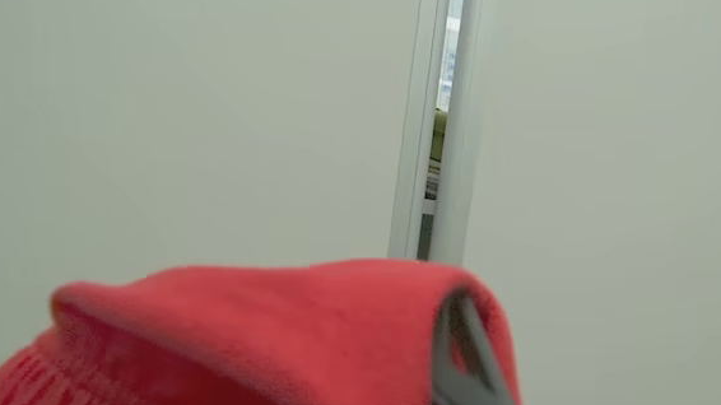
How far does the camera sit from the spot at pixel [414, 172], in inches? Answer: 25.6
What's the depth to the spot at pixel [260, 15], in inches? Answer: 24.7
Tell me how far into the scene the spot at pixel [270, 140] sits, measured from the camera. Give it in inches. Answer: 24.7
